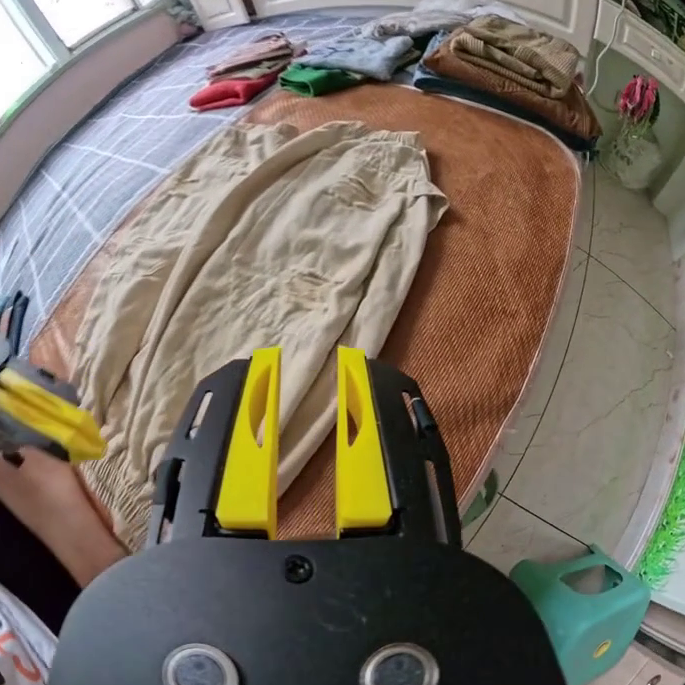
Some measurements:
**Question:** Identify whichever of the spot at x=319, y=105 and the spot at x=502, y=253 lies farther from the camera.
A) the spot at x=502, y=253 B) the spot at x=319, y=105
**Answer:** B

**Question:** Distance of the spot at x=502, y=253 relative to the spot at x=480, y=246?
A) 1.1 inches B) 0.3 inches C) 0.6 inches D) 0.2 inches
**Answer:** A

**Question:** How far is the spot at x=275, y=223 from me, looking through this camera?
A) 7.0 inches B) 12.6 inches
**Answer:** B

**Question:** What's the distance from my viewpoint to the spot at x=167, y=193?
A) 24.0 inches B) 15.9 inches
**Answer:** B

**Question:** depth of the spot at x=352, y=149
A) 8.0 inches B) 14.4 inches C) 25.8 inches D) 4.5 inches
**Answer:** B

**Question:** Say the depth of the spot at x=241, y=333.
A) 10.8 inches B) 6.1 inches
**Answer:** A

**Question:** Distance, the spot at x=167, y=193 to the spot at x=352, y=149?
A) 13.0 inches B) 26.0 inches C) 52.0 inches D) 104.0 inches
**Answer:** A

